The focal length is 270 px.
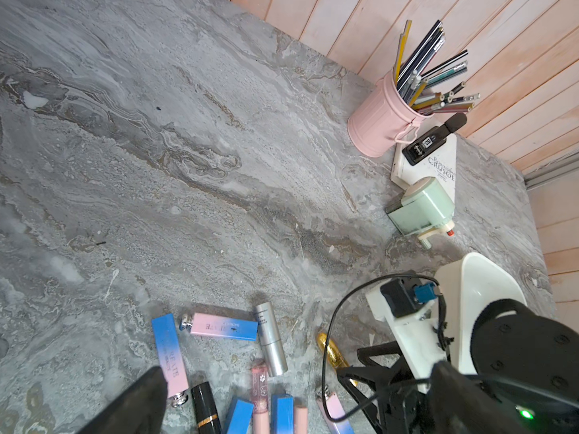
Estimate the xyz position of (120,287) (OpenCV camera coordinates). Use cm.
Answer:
(-16.7, 6.6, 27.2)

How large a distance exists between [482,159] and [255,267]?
0.643 metres

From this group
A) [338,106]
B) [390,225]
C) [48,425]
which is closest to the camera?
[48,425]

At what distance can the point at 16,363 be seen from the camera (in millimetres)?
226

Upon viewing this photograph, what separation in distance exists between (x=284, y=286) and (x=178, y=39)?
0.362 metres

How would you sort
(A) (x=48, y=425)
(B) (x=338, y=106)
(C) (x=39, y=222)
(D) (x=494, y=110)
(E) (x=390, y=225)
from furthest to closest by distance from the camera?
(D) (x=494, y=110)
(B) (x=338, y=106)
(E) (x=390, y=225)
(C) (x=39, y=222)
(A) (x=48, y=425)

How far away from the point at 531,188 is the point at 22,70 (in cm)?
108.4

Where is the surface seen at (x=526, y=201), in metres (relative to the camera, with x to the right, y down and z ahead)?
(0.620, -0.037, 0.675)

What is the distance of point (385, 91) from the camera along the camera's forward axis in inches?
15.76

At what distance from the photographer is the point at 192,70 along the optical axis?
0.391m

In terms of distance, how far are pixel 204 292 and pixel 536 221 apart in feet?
2.928

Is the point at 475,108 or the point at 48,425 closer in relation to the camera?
the point at 48,425

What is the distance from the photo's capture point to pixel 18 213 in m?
0.260

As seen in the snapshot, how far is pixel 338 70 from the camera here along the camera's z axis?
1.724ft

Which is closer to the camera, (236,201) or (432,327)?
(432,327)

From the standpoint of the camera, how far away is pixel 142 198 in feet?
1.008

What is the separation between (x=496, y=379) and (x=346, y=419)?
214mm

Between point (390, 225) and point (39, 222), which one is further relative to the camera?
point (390, 225)

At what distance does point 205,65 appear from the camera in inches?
15.83

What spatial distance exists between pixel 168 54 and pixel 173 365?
37.2 centimetres

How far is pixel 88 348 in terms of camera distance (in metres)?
0.247

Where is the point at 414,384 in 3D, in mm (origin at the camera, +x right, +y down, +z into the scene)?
(106, 133, 219)

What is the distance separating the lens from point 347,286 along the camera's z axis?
375 mm
